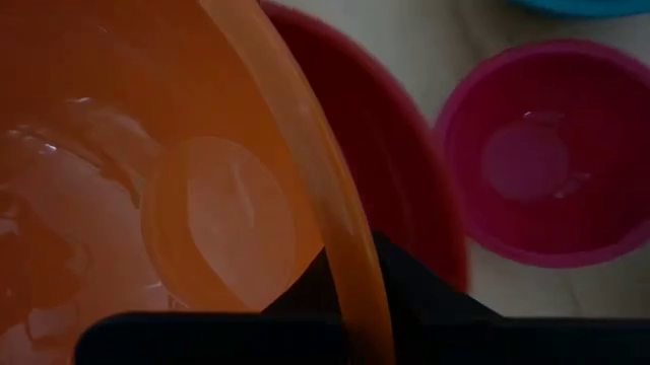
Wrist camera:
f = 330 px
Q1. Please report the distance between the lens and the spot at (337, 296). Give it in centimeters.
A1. 6.2cm

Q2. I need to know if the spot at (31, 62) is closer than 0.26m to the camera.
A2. Yes

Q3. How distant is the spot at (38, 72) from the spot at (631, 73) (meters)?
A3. 0.273m

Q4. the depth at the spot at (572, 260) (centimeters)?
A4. 16.9cm

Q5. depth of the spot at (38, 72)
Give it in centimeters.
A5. 12.9cm

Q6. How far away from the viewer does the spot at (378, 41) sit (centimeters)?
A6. 24.8cm

